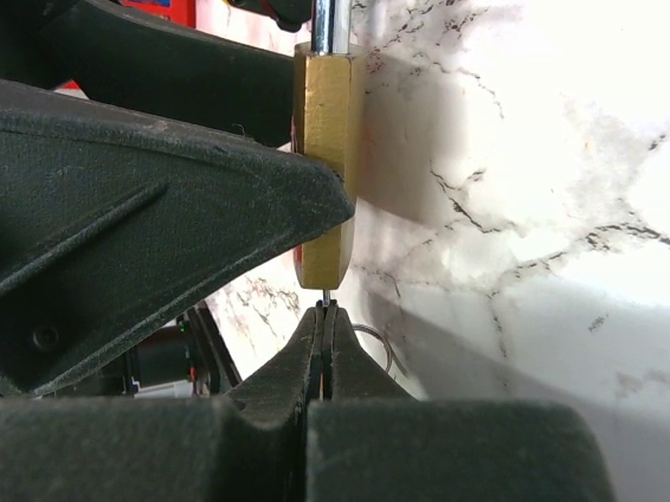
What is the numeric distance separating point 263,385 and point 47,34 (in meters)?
0.131

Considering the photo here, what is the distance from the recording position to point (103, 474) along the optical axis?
31mm

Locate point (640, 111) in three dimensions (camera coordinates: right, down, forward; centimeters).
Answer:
(4.9, -2.2, 7.3)

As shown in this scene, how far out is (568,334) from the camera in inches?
3.50

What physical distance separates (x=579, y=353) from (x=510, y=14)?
0.070 metres

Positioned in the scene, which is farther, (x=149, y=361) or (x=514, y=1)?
(x=149, y=361)

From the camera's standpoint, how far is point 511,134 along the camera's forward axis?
98 mm

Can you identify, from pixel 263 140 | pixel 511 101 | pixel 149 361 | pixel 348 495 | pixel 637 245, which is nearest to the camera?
pixel 348 495

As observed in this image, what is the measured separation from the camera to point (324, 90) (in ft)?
0.292

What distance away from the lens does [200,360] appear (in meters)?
0.471

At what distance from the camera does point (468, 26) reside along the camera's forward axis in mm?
107

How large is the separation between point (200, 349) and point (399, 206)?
15.01 inches

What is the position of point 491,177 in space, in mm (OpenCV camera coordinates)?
(35, -17, 104)

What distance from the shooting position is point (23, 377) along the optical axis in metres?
0.097

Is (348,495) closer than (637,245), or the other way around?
(348,495)

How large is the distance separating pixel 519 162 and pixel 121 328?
91 millimetres

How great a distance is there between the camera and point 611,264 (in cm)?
8.0
